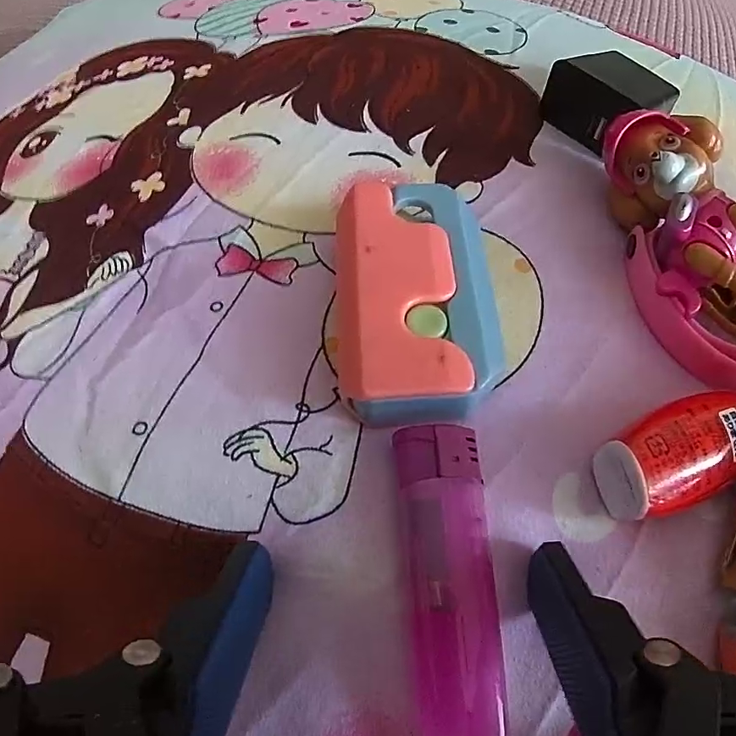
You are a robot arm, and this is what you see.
Determine whether the toy seen at (419,328) is wider than 2 centimeters.
A. Yes
B. No
A. Yes

From the camera, how far is the purple lighter?
A. 10.7 centimeters
B. 16.8 centimeters
A. 10.7 centimeters

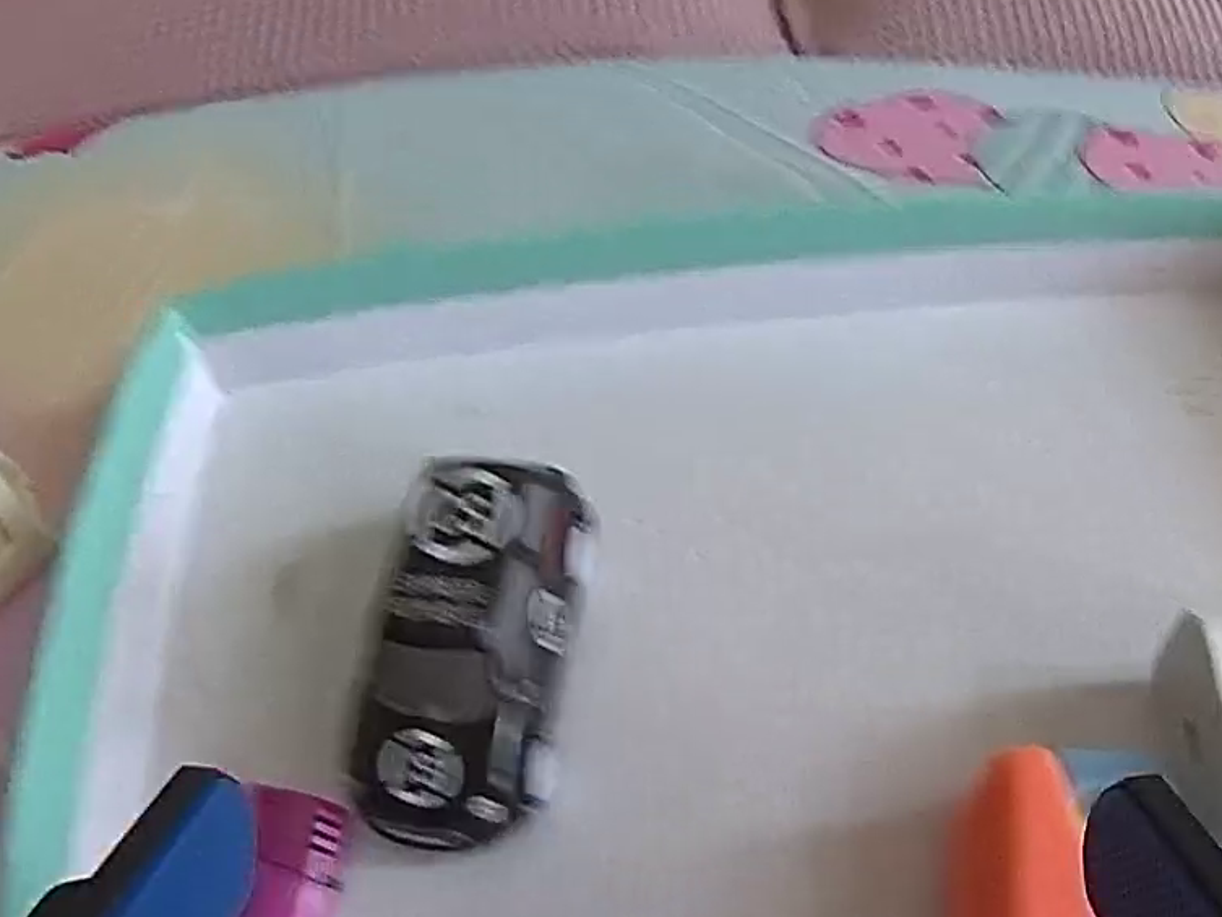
Determine whether the black toy car is wider than 5 centimeters.
A. Yes
B. No
B. No

From the camera, how far is the black toy car?
A. 32.7 centimeters
B. 47.8 centimeters
C. 15.3 centimeters
D. 22.3 centimeters
C. 15.3 centimeters

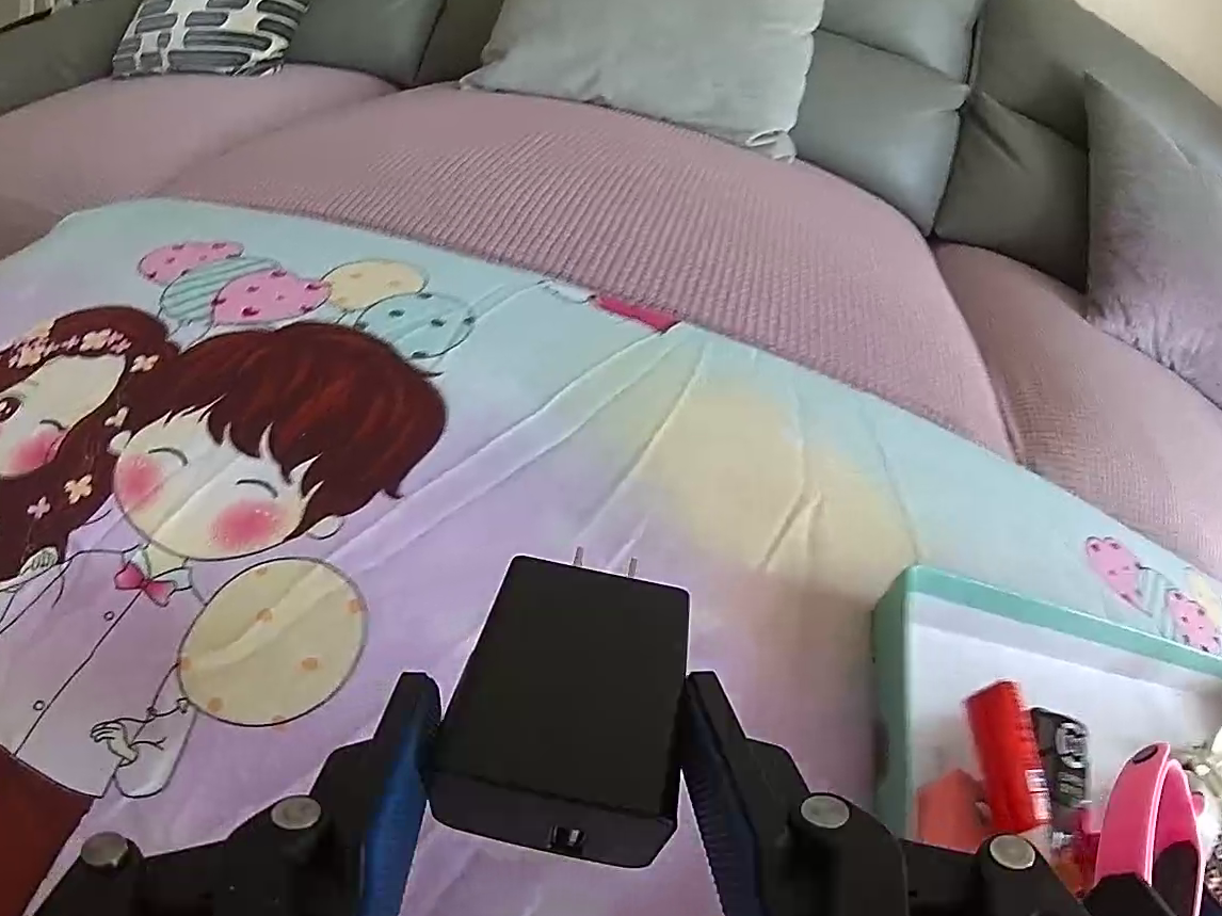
Determine whether the black charger is wider than 1.9 centimeters.
A. No
B. Yes
B. Yes

From the camera, how far is the teal-rimmed white box?
A. 4.1 centimeters
B. 23.3 centimeters
C. 13.1 centimeters
D. 7.3 centimeters
B. 23.3 centimeters

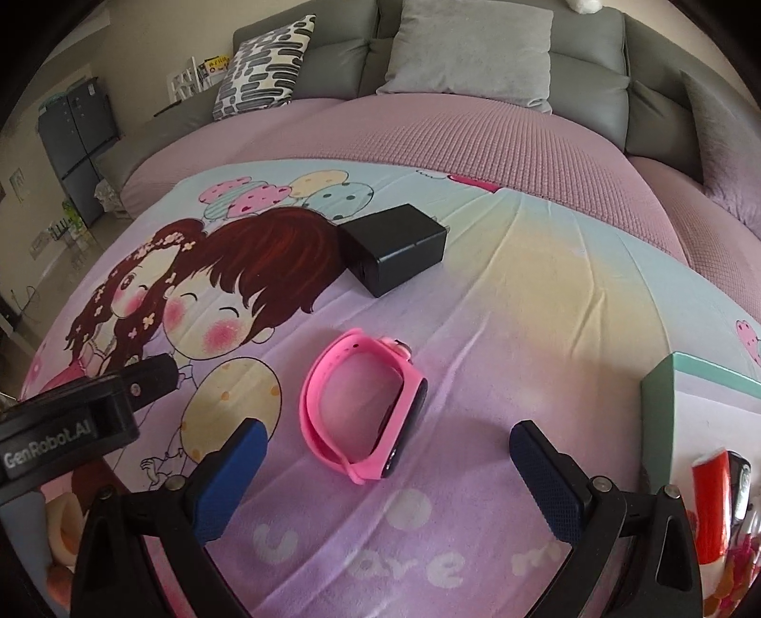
Determine whether the pink watch is wider than 12 centimeters.
A. Yes
B. No
B. No

From the camera, how far is the pink watch?
A. 18.8 centimeters
B. 35.6 centimeters
C. 5.3 centimeters
D. 10.0 centimeters
D. 10.0 centimeters

